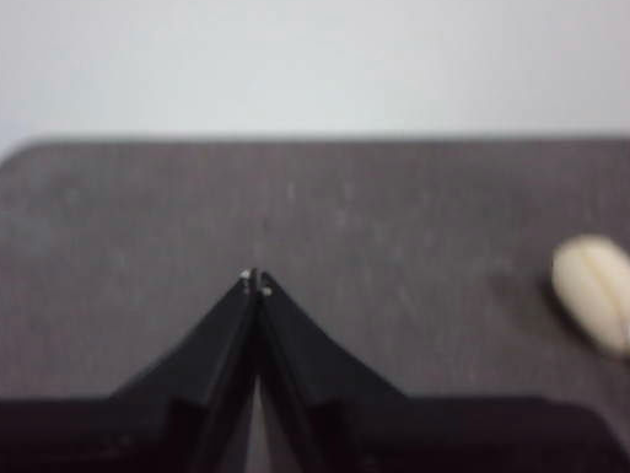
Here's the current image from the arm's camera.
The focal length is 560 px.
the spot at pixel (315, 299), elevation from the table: 0.000 meters
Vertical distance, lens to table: 0.250 meters
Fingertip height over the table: 0.174 meters
